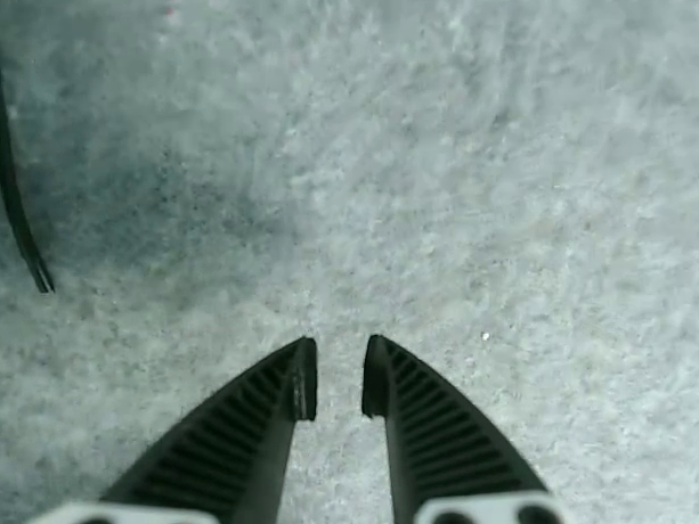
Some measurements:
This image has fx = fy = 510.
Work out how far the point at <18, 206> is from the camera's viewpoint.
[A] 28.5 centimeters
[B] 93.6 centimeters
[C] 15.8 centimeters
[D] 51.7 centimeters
[C] 15.8 centimeters
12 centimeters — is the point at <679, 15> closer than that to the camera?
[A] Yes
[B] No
[B] No
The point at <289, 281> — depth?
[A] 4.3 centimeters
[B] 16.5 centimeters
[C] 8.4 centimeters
[B] 16.5 centimeters
